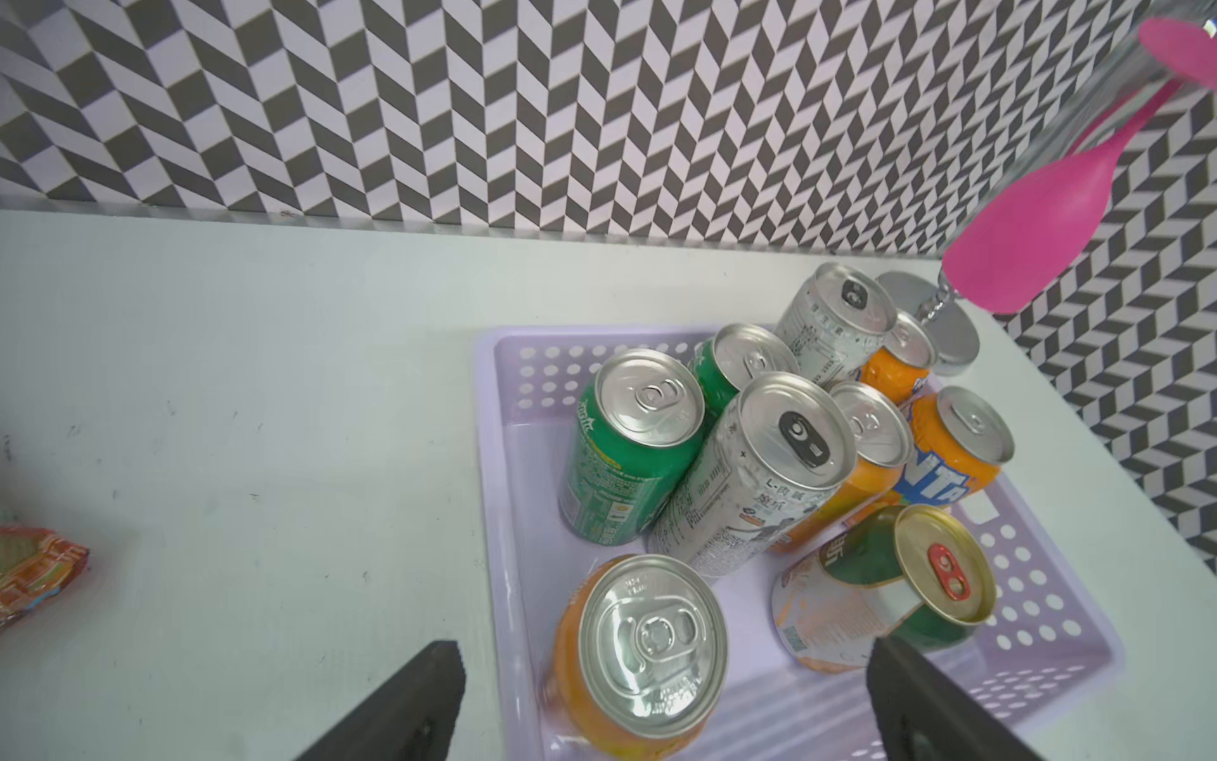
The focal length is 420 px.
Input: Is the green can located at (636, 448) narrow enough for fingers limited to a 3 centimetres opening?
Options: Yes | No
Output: No
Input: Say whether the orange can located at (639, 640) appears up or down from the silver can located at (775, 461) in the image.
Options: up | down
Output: down
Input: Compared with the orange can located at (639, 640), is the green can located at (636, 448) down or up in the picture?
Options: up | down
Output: up
